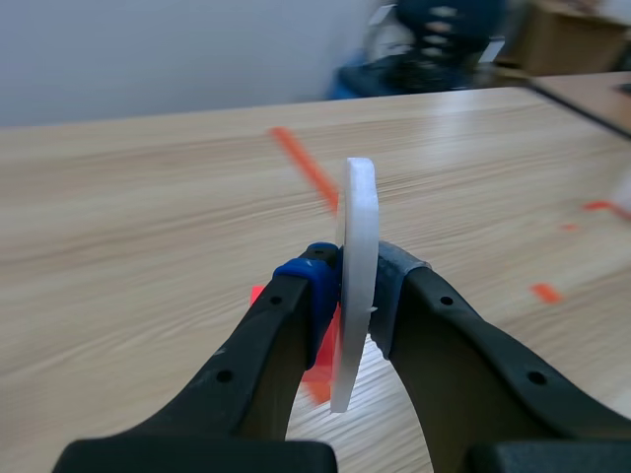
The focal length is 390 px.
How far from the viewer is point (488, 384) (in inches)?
3.44

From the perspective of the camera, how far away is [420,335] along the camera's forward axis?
0.387ft

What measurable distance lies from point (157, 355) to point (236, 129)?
0.996 feet

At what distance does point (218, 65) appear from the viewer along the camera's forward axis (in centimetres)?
109.3

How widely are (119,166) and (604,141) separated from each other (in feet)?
2.23

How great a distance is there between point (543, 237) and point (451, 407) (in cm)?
34.2

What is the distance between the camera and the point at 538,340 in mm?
286

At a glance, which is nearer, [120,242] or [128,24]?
[120,242]

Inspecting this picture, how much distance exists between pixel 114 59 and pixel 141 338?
2.755 feet

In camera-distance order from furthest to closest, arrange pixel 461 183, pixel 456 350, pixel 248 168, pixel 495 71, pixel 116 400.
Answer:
pixel 495 71 > pixel 461 183 > pixel 248 168 > pixel 116 400 > pixel 456 350

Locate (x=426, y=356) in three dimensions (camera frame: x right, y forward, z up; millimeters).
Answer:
(32, 115, -33)

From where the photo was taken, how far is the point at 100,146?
397 millimetres

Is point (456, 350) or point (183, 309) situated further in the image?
point (183, 309)

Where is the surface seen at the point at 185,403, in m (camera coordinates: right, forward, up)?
(-0.027, 0.077, -0.032)

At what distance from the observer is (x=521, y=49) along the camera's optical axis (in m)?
2.10

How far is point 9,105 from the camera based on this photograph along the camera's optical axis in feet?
2.42

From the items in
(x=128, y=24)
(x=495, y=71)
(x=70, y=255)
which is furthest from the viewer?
(x=495, y=71)

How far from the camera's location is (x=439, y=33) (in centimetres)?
156.1

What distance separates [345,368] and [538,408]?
8.0 cm

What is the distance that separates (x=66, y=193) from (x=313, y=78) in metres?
1.34

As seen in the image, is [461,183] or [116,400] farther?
[461,183]

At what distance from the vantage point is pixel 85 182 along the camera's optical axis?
13.83 inches

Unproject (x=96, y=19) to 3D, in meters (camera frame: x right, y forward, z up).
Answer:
(-0.455, 0.783, 0.461)
